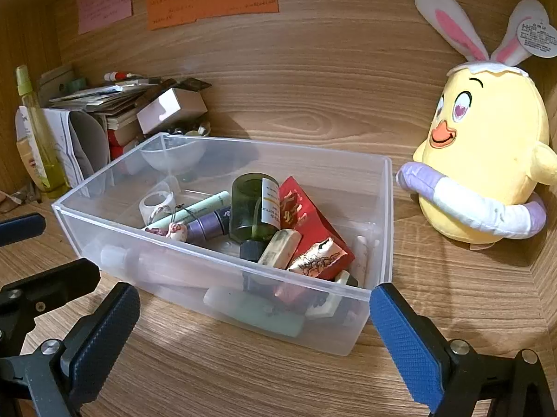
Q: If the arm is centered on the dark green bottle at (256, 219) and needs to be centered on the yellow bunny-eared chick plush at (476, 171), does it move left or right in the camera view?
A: right
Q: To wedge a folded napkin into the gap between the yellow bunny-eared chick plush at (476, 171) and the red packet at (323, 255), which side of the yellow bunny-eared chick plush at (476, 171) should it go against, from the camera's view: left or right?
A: left
